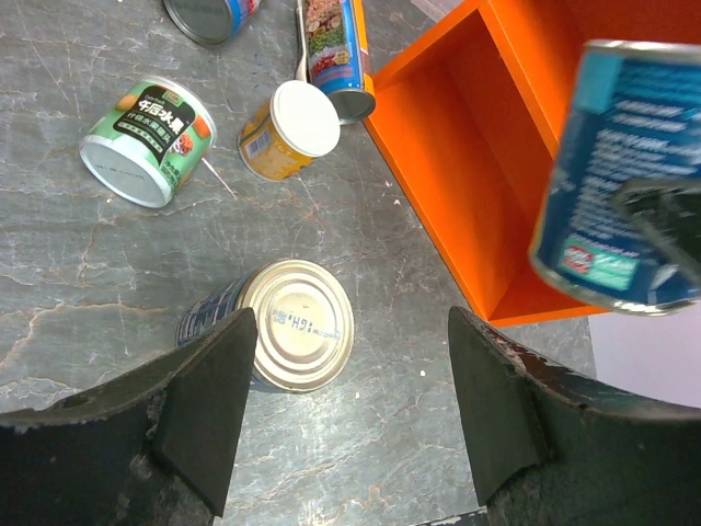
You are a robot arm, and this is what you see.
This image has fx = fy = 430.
Is the gripper located left or right of the yellow white-lidded can at [290, 129] in the camera view?
right
Which direction, right or left, gets the yellow white-lidded can at [290, 129] over to the green-labelled can at [147, 140]?
left
Would the gripper's fingertips pass the green-labelled can at [147, 140] on a forward move of 0.3 meters? Answer yes or no.
yes
